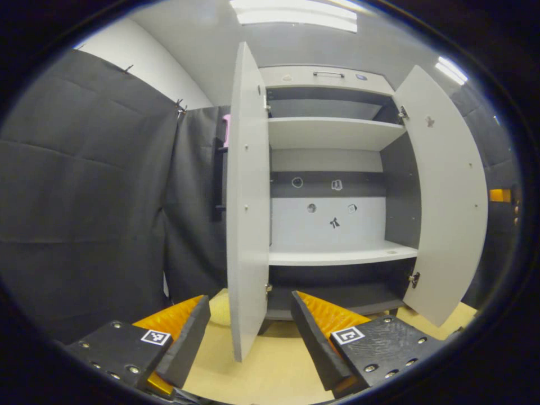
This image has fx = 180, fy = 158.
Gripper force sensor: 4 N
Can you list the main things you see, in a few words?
Open cabinet, dark curtains, gripper fingers, ceiling lights
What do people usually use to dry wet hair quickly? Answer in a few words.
A hair dryer
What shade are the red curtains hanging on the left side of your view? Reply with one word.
Black
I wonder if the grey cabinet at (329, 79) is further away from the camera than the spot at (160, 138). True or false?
False.
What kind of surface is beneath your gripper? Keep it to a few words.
A light wood-coloured surface
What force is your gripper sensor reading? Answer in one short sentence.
My gripper force sensor reads 4 N.
